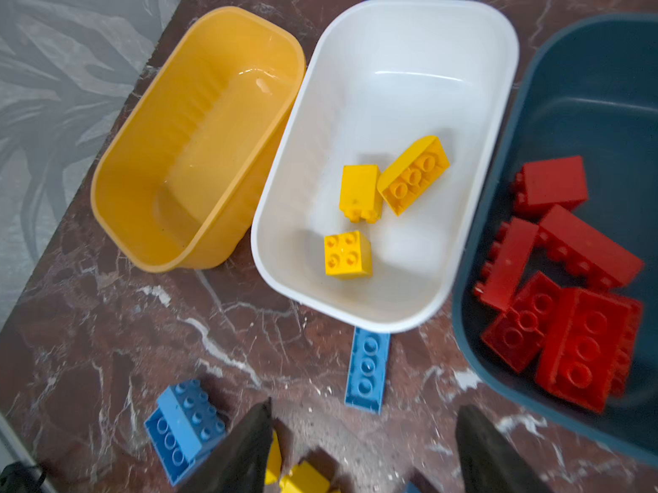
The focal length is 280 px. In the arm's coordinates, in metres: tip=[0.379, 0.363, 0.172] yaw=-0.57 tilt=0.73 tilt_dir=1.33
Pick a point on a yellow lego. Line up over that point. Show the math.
Yellow lego: pixel (423, 163)
Going straight down, the gripper lands at: (409, 356)
Offset right in the picture ≈ 0.022 m
Offset up in the picture ≈ 0.151 m
Picture right, in the arm's axes = (cos(yaw), sin(yaw)) = (cos(-0.57), sin(-0.57)) = (0.842, -0.540)
Picture up, in the arm's axes = (-sin(yaw), cos(yaw)) = (0.540, 0.842)
Move = offset right · picture right + offset up · picture up = 0.022 · (0.842, -0.540) + 0.151 · (0.540, 0.842) = (0.100, 0.115) m
Goal = tip + move = (0.379, 0.363) + (0.100, 0.115) = (0.479, 0.478) m
Length of the move = √(0.100² + 0.115²) = 0.152 m
Already lined up (within 0.02 m)? 0.152 ≥ 0.02, so no
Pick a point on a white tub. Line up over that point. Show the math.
White tub: pixel (414, 64)
Going straight down, the gripper lands at: (409, 356)
Offset right in the picture ≈ 0.018 m
Offset up in the picture ≈ 0.257 m
Picture right, in the arm's axes = (cos(yaw), sin(yaw)) = (cos(-0.57), sin(-0.57)) = (0.842, -0.540)
Picture up, in the arm's axes = (-sin(yaw), cos(yaw)) = (0.540, 0.842)
Move = offset right · picture right + offset up · picture up = 0.018 · (0.842, -0.540) + 0.257 · (0.540, 0.842) = (0.154, 0.207) m
Goal = tip + move = (0.379, 0.363) + (0.154, 0.207) = (0.533, 0.570) m
Length of the move = √(0.154² + 0.207²) = 0.258 m
Already lined up (within 0.02 m)? 0.258 ≥ 0.02, so no
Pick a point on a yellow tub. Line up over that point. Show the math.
Yellow tub: pixel (187, 160)
Going straight down, the gripper lands at: (409, 356)
Offset right in the picture ≈ -0.260 m
Offset up in the picture ≈ 0.210 m
Picture right, in the arm's axes = (cos(yaw), sin(yaw)) = (cos(-0.57), sin(-0.57)) = (0.842, -0.540)
Picture up, in the arm's axes = (-sin(yaw), cos(yaw)) = (0.540, 0.842)
Move = offset right · picture right + offset up · picture up = -0.260 · (0.842, -0.540) + 0.210 · (0.540, 0.842) = (-0.106, 0.317) m
Goal = tip + move = (0.379, 0.363) + (-0.106, 0.317) = (0.273, 0.680) m
Length of the move = √((-0.106)² + 0.317²) = 0.334 m
Already lined up (within 0.02 m)? 0.334 ≥ 0.02, so no
